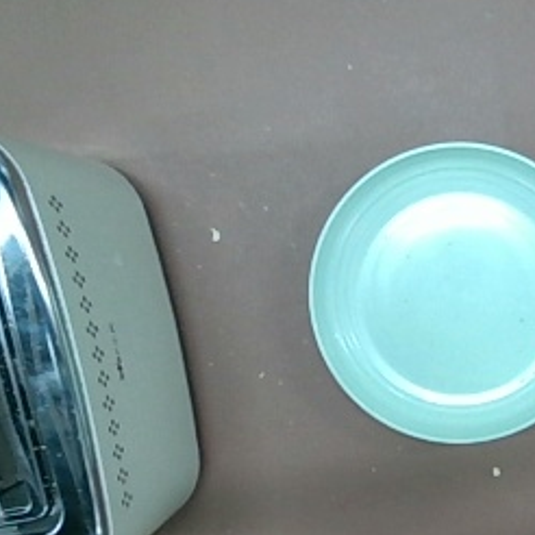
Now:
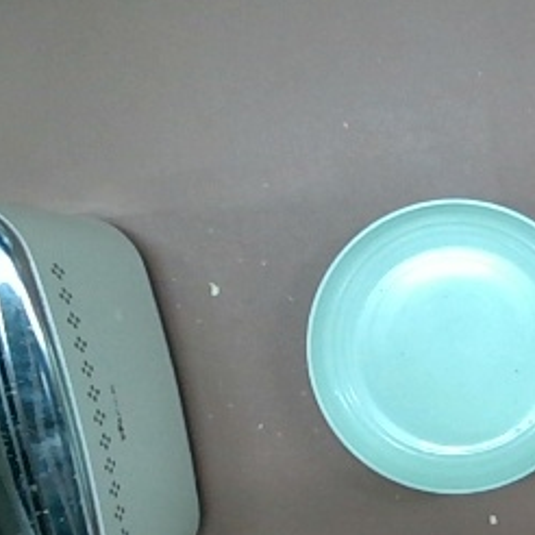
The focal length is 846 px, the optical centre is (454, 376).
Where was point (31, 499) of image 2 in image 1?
[28, 433]
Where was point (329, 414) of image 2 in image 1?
[332, 362]
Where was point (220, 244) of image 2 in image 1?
[222, 189]
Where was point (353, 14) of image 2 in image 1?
out of view
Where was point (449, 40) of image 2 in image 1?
out of view
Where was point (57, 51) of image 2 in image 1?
out of view
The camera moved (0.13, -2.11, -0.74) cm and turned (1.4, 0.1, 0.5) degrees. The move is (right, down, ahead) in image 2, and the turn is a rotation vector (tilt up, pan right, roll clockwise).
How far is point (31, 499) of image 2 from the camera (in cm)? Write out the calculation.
Match in image 1: (28, 433)
Lens distortion: small
Without the rotation = (28, 433) rotated by (-1.4, -0.1, -0.5) degrees = (26, 458)
Shift in y = 458 - 499 = -41 px
Pixels from centre = 458 - 376 = 82 px
Depth = (focal length * move down - pixels from centre * move ahead) / shift = (846 * (-2.11) - 82 * (-0.74)) / (-41) = (-1785.06 - (-60.68)) / (-41) = -1724.38 / (-41) = 42.1 cm
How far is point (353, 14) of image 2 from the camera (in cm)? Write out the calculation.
Match in image 1: out of view, so can't triangulate
Estimated depth ≈ 56.5 cm
